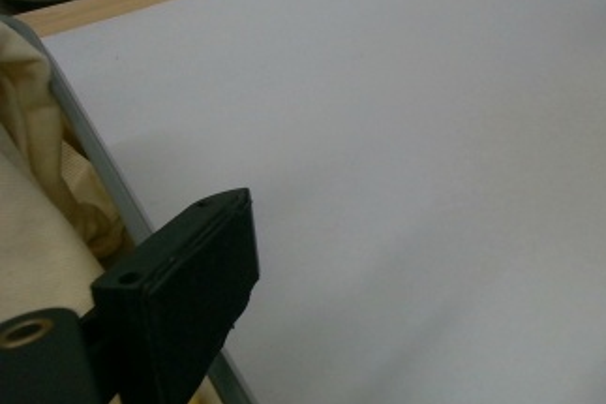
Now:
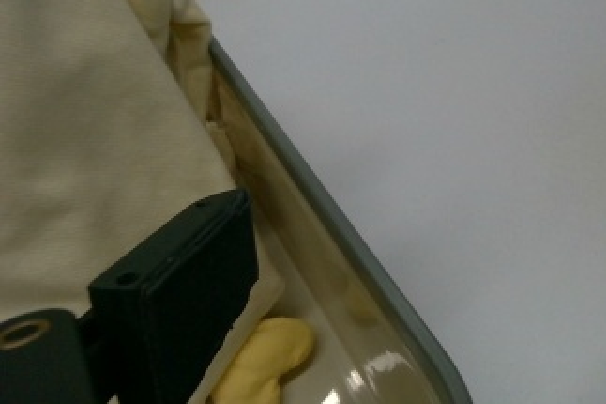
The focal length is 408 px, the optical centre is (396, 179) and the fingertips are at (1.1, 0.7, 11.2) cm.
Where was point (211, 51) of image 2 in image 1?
[51, 89]
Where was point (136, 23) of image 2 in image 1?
out of view
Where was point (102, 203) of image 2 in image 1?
out of view
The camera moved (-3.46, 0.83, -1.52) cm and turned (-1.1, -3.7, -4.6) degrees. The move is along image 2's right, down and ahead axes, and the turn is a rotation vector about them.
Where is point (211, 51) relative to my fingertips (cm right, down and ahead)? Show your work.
Match in image 1: (51, 89)
Lens distortion: small
Corrected for the turn = (51, 89) rotated by (1.1, 3.7, 4.6) degrees = (100, 60)
Parallax in x = 100 − 211 = -111 px
Pixels from centre = 100 − 396 = -296 px
Depth = (focal length × move right − pixels from centre × move ahead) / parallax = (408 × (-3.46) − (-296) × (-1.52)) / (-111) = (-1411.68 − 449.92) / (-111) = -1861.6 / (-111) = 16.8 cm
Right of the camera = (x − centre x) × depth / focal length = (211 − 396) × 16.8 / 408 = -7.6 cm
Down from the camera = (y − centre y) × depth / focal length = (51 − 179) × 16.8 / 408 = -5.3 cm
Offset = (right, down, depth) − fingertips = (-7.6, -5.3, 16.8) − (1.1, 0.7, 11.2) = (-8.7, -6.0, 5.6) cm
If I closed now, would that point be between the fingertips? no
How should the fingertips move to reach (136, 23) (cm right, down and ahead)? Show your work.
Match in image 1: out of view, so can't triangulate
Depth by eye ≈ 12.3 cm
Right of the camera = (x − centre x) × depth / focal length = (136 − 396) × 12.3 / 408 = -7.8 cm
Down from the camera = (y − centre y) × depth / focal length = (23 − 179) × 12.3 / 408 = -4.7 cm
Offset = (right, down, depth) − fingertips = (-7.8, -4.7, 12.3) − (1.1, 0.7, 11.2) = (-8.9, -5.4, 1.1) cm
If I closed now, would that point be between the fingertips? no
